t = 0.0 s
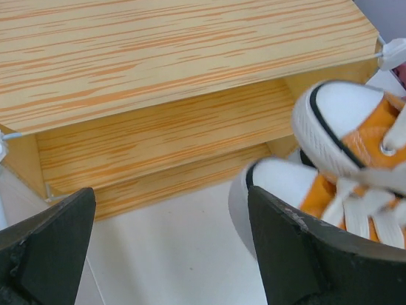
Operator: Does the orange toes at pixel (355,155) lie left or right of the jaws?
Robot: right
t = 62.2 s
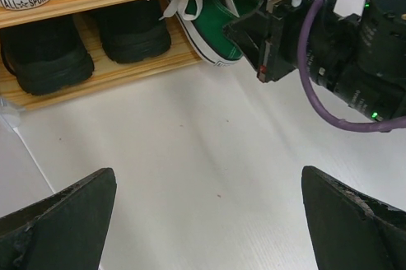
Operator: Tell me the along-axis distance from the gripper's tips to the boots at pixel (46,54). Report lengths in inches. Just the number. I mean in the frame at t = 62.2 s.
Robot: 8.3
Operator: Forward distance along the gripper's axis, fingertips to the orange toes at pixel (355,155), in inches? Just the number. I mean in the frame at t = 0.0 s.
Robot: 1.6
